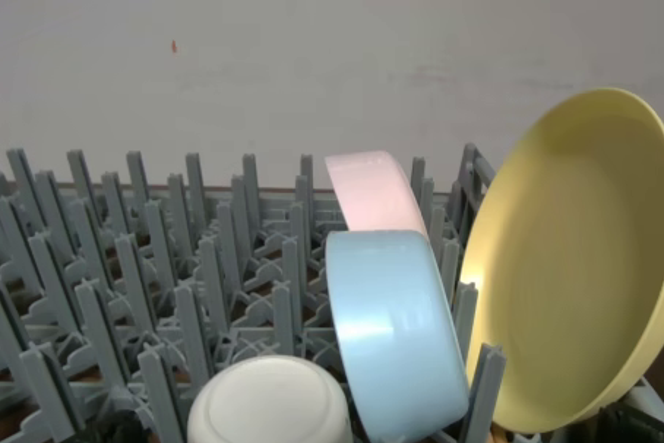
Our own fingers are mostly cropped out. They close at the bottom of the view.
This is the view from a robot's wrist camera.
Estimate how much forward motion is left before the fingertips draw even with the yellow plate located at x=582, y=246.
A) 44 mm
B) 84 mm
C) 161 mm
C)
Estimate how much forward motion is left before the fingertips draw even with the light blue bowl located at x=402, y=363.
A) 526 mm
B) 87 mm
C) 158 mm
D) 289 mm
B)
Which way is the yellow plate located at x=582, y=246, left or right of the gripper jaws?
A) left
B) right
B)
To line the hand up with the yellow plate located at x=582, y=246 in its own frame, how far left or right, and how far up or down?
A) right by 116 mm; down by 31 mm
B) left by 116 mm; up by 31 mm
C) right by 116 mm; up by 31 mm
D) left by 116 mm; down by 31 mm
A)
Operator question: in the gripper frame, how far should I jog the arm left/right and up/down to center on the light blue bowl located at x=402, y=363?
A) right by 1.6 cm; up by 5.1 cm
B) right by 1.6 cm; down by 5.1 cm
B)
